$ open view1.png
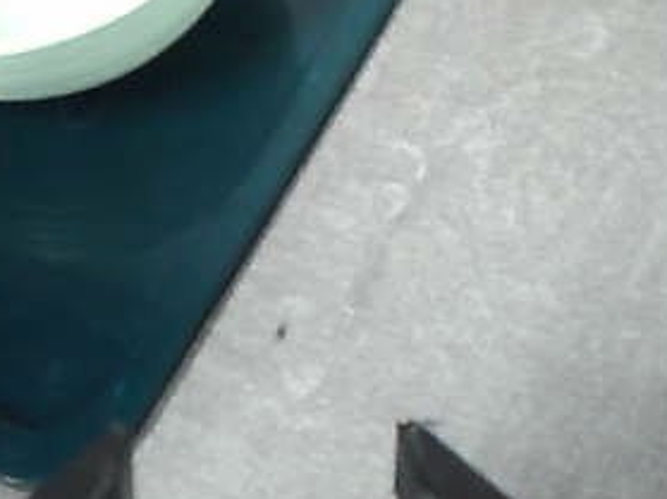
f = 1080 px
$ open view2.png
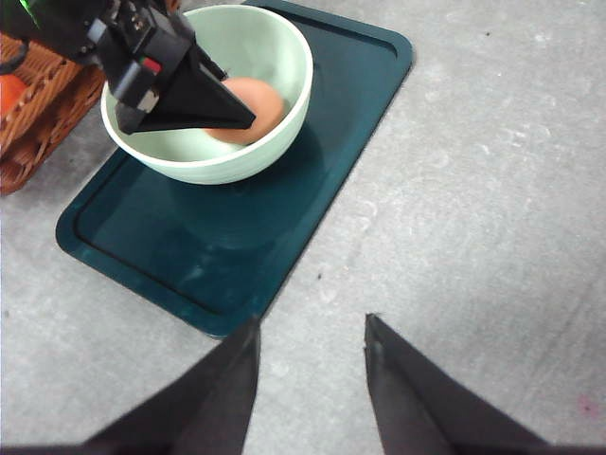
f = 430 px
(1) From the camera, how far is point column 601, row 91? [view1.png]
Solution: Estimated at 0.293 meters.
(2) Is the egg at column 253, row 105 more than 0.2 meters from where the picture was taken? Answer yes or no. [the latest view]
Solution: Yes.
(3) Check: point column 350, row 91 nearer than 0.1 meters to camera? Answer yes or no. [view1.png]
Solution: No.
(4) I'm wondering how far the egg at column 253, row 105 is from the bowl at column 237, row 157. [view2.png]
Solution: It comes to 0.051 meters.
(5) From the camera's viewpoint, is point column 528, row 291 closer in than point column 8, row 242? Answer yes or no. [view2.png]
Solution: Yes.
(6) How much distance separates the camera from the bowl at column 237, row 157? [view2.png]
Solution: The camera is 0.239 meters from the bowl at column 237, row 157.
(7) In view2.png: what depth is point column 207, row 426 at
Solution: It's roughly 0.078 meters from the lens.
